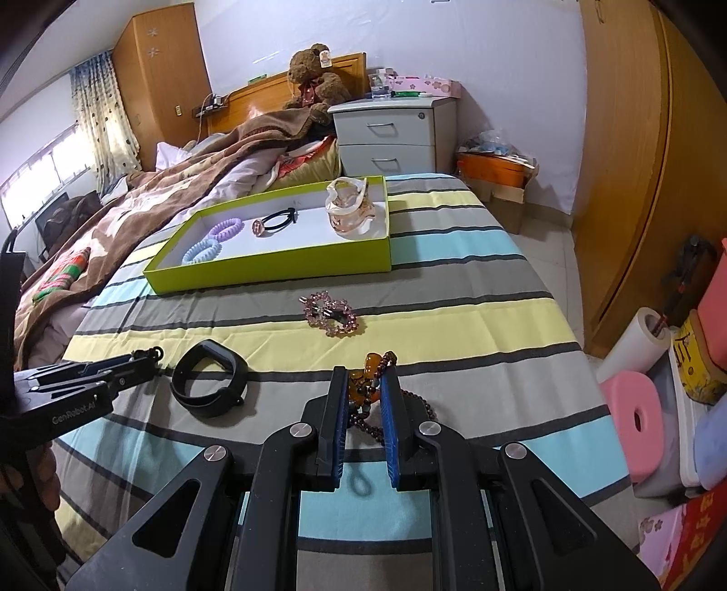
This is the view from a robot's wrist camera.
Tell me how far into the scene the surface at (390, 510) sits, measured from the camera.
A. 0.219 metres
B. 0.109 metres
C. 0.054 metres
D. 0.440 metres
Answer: B
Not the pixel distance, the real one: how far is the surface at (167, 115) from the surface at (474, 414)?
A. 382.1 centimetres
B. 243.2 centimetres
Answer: B
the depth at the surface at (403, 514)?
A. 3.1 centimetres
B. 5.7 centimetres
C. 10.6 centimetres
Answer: C
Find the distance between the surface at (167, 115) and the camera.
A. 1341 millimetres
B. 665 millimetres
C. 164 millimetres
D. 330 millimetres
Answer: A
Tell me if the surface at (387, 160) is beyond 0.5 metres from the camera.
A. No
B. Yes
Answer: B
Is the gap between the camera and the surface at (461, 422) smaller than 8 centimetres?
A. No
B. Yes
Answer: A
